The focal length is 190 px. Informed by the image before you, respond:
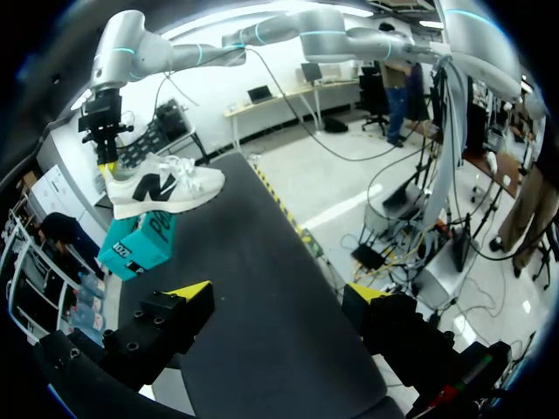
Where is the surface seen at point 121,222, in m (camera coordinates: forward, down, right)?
(0.630, 0.038, -0.734)

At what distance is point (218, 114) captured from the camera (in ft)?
8.792

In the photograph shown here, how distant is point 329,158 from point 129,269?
232.0 cm

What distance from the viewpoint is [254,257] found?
0.463 metres

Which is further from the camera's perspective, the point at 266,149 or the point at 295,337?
the point at 266,149

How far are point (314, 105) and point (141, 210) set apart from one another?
3.722 meters

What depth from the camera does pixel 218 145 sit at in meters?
3.033

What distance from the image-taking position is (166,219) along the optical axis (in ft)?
1.999

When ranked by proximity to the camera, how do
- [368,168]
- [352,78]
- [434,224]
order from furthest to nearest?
[352,78]
[368,168]
[434,224]

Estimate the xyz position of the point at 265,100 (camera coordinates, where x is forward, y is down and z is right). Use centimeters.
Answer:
(240.3, -170.6, -20.9)

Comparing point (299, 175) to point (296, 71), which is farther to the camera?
point (296, 71)

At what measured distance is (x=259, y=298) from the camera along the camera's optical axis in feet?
1.235

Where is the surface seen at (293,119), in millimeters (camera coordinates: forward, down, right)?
(3326, -1890, 297)

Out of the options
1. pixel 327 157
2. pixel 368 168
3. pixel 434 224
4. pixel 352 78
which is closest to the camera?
pixel 434 224

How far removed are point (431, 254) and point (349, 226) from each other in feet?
2.400

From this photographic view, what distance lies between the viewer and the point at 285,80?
2702 mm

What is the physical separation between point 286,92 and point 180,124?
1748 mm

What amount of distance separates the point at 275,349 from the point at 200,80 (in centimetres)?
333.5

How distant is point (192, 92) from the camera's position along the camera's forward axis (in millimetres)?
2273

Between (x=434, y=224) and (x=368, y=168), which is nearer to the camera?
(x=434, y=224)

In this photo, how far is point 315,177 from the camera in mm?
2010

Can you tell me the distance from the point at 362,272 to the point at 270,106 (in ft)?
10.405

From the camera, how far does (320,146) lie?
2.544 meters
